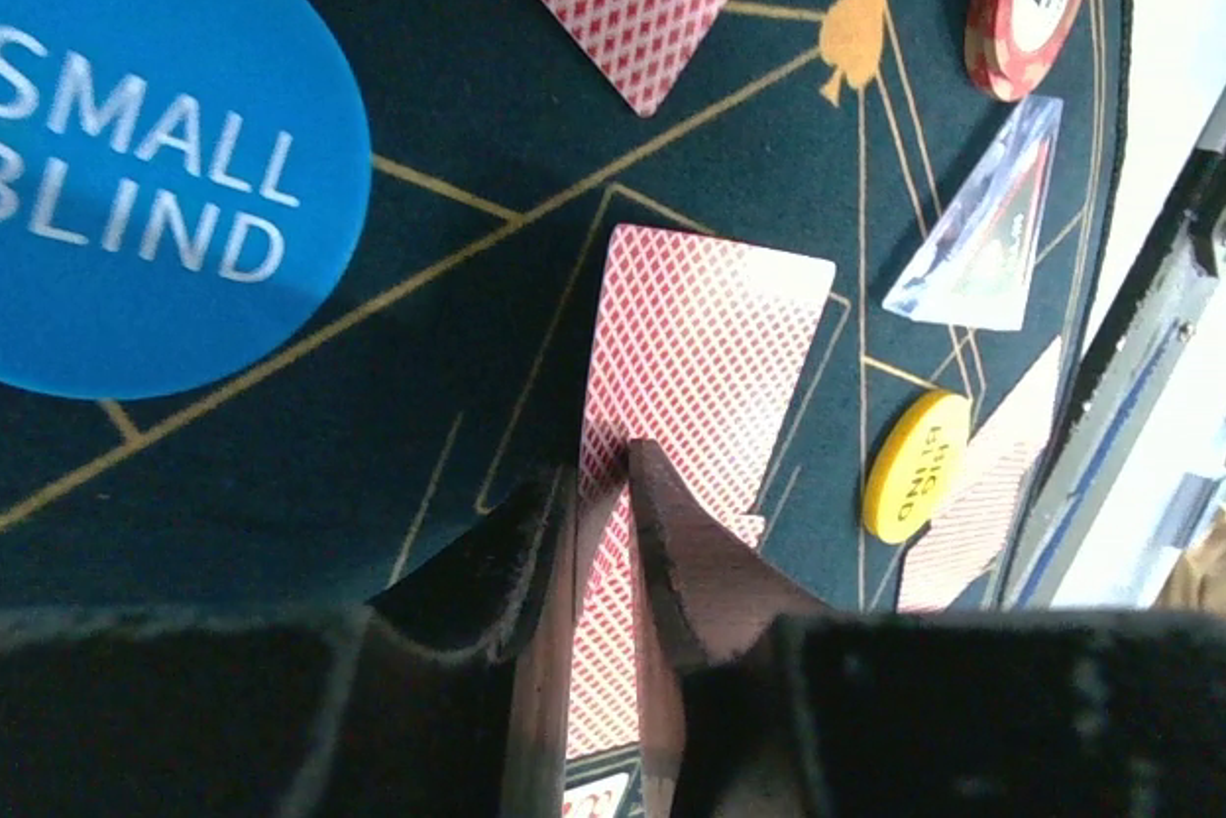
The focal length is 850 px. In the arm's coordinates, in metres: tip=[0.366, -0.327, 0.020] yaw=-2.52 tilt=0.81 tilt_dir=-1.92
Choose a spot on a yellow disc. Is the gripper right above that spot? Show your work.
Yellow disc: pixel (914, 468)
Where the gripper would land: (577, 435)
Gap right in the picture ≈ 0.125 m
Gap up in the picture ≈ -0.062 m
Picture right, in the arm's axes = (cos(yaw), sin(yaw)) = (cos(-2.52), sin(-2.52)) = (-0.813, -0.582)
Picture up, in the arm's axes = (-sin(yaw), cos(yaw)) = (0.582, -0.813)
Move = gap right · picture right + gap up · picture up = 0.125 · (-0.813, -0.582) + (-0.062) · (0.582, -0.813) = (-0.138, -0.022) m
New position = tip + move = (0.366, -0.327) + (-0.138, -0.022) = (0.228, -0.349) m
Distance to move = √((-0.138)² + (-0.022)²) = 0.140 m
Lined up (within 0.02 m)? 0.140 ≥ 0.02, so no
